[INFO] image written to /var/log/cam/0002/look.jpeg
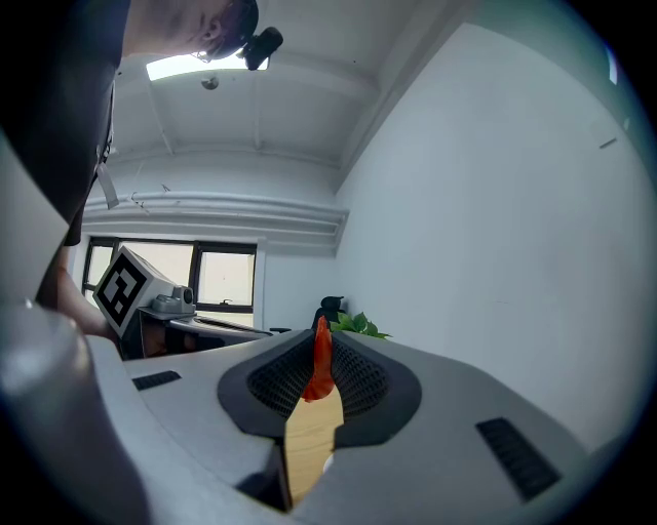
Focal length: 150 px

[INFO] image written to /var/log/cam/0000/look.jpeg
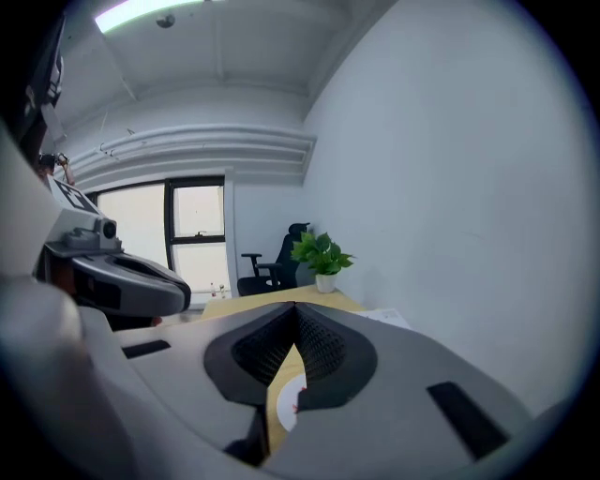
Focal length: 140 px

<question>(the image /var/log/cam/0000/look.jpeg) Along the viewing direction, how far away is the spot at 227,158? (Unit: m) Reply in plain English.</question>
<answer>The range from the camera to the spot at 227,158 is 1.58 metres.</answer>
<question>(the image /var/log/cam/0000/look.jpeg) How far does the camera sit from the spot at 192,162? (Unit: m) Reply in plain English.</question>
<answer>Measured from the camera, the spot at 192,162 is 1.45 metres away.</answer>
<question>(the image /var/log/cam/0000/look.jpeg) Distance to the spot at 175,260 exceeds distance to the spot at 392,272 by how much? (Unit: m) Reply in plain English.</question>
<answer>The depth gap between the spot at 392,272 and the farther spot at 175,260 is 1.07 metres.</answer>
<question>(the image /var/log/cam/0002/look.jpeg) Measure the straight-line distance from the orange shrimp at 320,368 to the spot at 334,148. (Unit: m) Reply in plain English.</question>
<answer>As the crow flies, the orange shrimp at 320,368 to the spot at 334,148 is 2.85 metres.</answer>
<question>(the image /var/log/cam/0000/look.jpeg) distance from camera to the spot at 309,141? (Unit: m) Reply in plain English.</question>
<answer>From where the picture was taken, the spot at 309,141 is about 1.47 metres away.</answer>
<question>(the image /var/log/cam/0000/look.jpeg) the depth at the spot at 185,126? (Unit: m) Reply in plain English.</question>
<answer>From the lens, the spot at 185,126 is about 0.95 metres away.</answer>
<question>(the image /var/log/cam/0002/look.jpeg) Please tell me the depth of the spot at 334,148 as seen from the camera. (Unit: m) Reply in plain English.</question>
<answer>The estimated depth of the spot at 334,148 from the camera is 2.23 metres.</answer>
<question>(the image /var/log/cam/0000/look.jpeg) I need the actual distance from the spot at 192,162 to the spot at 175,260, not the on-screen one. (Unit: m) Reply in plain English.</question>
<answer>The 3D distance between the spot at 192,162 and the spot at 175,260 comes to 1.45 metres.</answer>
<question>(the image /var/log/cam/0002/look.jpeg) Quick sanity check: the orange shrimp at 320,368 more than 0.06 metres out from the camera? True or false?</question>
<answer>True.</answer>
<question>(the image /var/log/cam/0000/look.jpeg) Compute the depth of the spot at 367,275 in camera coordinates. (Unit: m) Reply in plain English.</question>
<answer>Measured from the camera, the spot at 367,275 is 0.88 metres away.</answer>
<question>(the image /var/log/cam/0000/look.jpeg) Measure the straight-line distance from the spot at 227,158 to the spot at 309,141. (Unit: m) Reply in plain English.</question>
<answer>Between the spot at 227,158 and the spot at 309,141, the distance is 1.06 metres.</answer>
